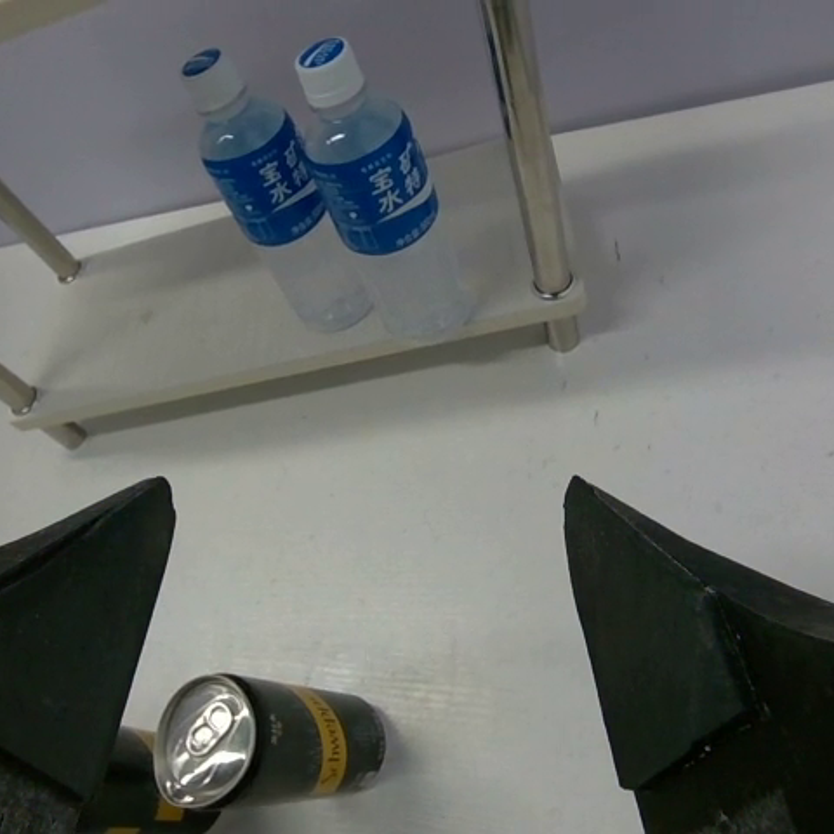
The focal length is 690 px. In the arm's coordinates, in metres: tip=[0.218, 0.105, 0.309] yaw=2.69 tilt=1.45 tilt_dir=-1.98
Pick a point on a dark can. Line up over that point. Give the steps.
Dark can: at (238, 739)
Where the gripper would land: (556, 719)
Offset right in the picture ~ -0.119 m
Offset up in the picture ~ -0.025 m
Picture right, in the arm's axes = (cos(yaw), sin(yaw)) = (cos(2.69), sin(2.69)) = (-0.900, 0.436)
Picture up, in the arm's axes = (-sin(yaw), cos(yaw)) = (-0.436, -0.900)
Move = offset right * picture right + offset up * picture up = -0.119 * (-0.900, 0.436) + (-0.025) * (-0.436, -0.900) = (0.118, -0.029) m
Target = tip + move = (0.218, 0.105) + (0.118, -0.029) = (0.336, 0.076) m
Distance to move = sqrt(0.118**2 + (-0.029)**2) = 0.122 m
Already lined up (within 0.02 m)? 0.122 >= 0.02, so no
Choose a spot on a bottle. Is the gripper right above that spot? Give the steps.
Bottle: at (254, 157)
Where the gripper would land: (556, 719)
Offset right in the picture ~ -0.111 m
Offset up in the picture ~ 0.277 m
Picture right, in the arm's axes = (cos(yaw), sin(yaw)) = (cos(2.69), sin(2.69)) = (-0.900, 0.436)
Picture up, in the arm's axes = (-sin(yaw), cos(yaw)) = (-0.436, -0.900)
Move = offset right * picture right + offset up * picture up = -0.111 * (-0.900, 0.436) + 0.277 * (-0.436, -0.900) = (-0.021, -0.298) m
Target = tip + move = (0.218, 0.105) + (-0.021, -0.298) = (0.197, -0.193) m
Distance to move = sqrt((-0.021)**2 + (-0.298)**2) = 0.299 m
Lined up (within 0.02 m)? 0.299 >= 0.02, so no
